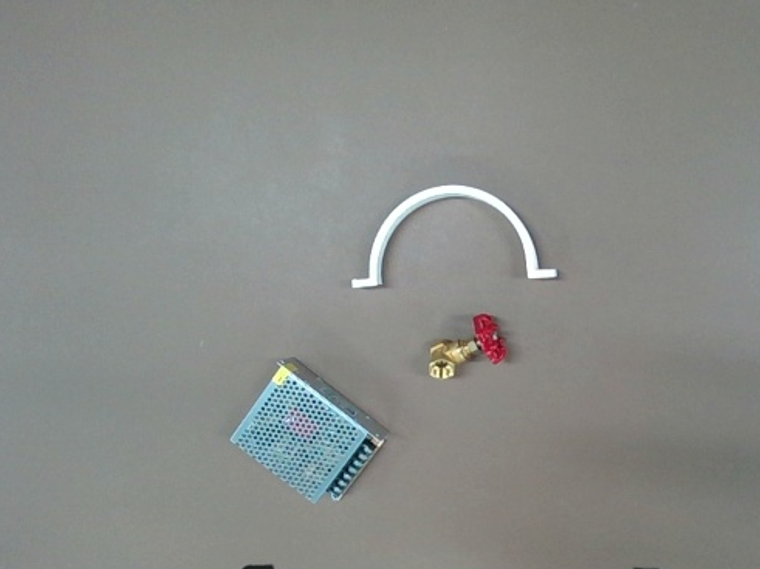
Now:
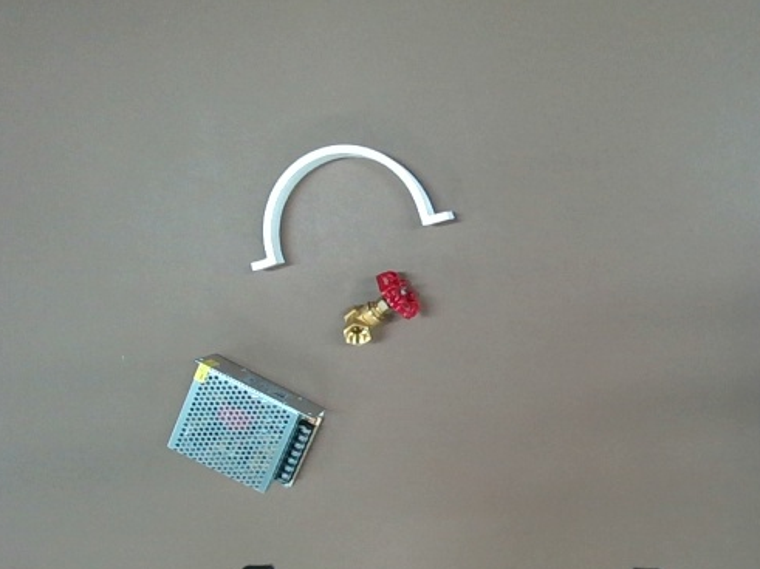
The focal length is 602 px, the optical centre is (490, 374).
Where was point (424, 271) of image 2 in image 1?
[517, 320]
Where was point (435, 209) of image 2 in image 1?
[540, 264]
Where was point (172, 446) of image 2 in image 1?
[235, 440]
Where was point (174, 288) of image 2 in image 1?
[269, 287]
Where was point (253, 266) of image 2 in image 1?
[353, 283]
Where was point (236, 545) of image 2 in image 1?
[273, 548]
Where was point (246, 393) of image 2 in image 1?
[321, 403]
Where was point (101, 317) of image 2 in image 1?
[191, 301]
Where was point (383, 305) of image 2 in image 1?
[472, 345]
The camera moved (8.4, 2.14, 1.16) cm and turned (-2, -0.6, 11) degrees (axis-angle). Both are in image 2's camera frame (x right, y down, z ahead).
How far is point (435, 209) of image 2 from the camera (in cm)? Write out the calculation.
Match in image 1: (540, 264)
Lens distortion: small
Corrected for the turn = (540, 264) rotated by (2, 0.6, -11) degrees = (523, 234)
Shift in x = 523 - 435 = 88 px
Pixels from centre = 523 - 490 = 33 px
Depth = (focal length * move right - pixels from centre * move ahead) / shift = (602 * 8.4 - 33 * 1.16) / 88 = (5056.8 - 38.28) / 88 = 5018.52 / 88 = 57.0 cm
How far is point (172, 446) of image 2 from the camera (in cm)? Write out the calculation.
Match in image 1: (235, 440)
Lens distortion: small
Corrected for the turn = (235, 440) rotated by (2, 0.6, -11) degrees = (259, 465)
Shift in x = 259 - 172 = 87 px
Pixels from centre = 259 - 490 = -231 px
Depth = (focal length * move right - pixels from centre * move ahead) / shift = (602 * 8.4 - (-231) * 1.16) / 87 = (5056.8 - (-267.96)) / 87 = 5324.76 / 87 = 61.2 cm
